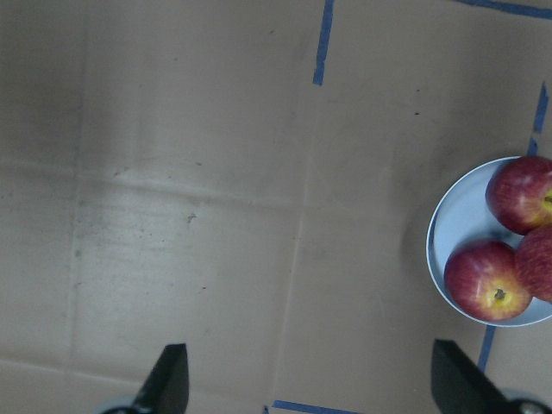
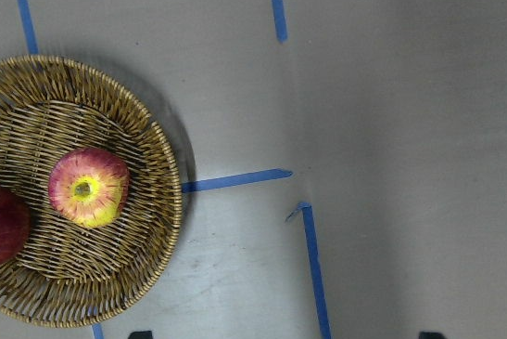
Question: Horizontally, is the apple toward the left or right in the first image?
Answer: right

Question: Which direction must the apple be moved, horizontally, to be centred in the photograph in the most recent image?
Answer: right

